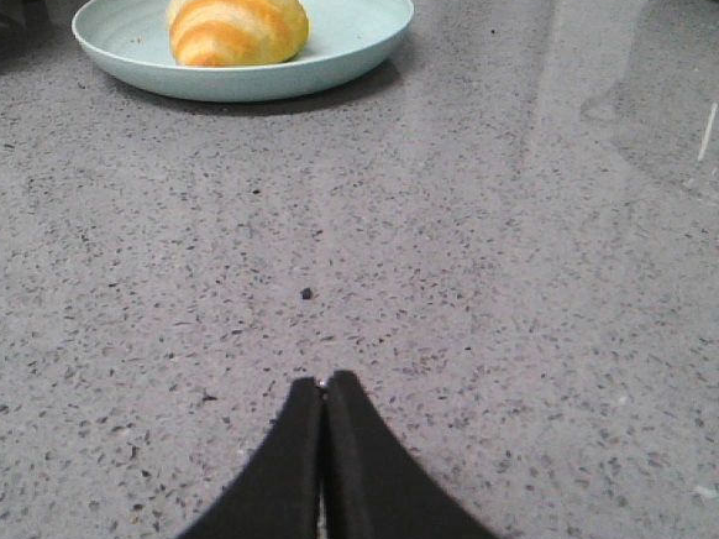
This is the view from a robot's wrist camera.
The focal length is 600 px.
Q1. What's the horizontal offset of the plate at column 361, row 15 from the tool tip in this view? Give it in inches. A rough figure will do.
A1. 1 right

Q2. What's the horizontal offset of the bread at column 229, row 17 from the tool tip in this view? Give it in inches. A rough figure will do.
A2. 2 left

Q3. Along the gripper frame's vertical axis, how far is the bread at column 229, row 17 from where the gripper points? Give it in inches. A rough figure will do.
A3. 3 up

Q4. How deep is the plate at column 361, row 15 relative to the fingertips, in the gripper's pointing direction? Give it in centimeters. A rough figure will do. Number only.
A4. 34

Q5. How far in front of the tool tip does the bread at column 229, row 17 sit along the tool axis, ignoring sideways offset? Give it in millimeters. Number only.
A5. 249

